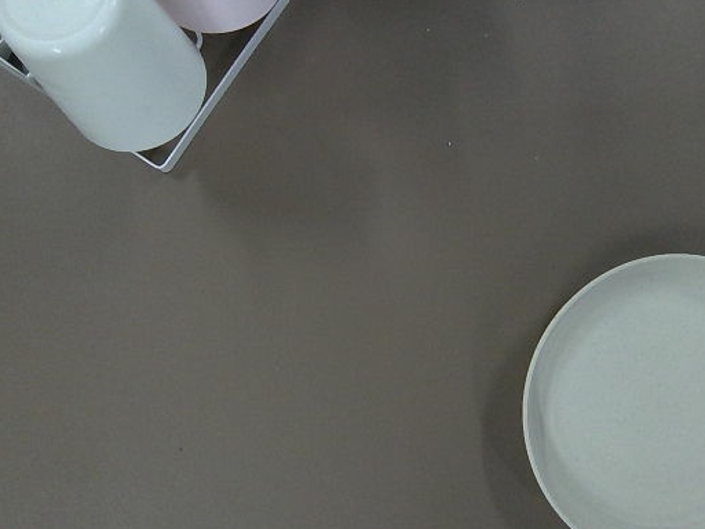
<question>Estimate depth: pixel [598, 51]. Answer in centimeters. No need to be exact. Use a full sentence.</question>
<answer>Pixel [598, 51] appears at a camera distance of 43 cm.</answer>
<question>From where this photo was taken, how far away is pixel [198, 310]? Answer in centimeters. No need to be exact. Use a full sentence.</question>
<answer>Pixel [198, 310] has a depth from the camera of 43 cm.</answer>
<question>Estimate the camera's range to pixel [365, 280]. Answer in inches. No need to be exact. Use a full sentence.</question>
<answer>From the viewpoint of this photo, pixel [365, 280] is 17 in away.</answer>
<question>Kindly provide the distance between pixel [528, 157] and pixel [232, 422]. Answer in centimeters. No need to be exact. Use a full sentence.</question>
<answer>distance from pixel [528, 157] to pixel [232, 422] is roughly 27 cm</answer>
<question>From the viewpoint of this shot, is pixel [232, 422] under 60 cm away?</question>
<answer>Yes.</answer>
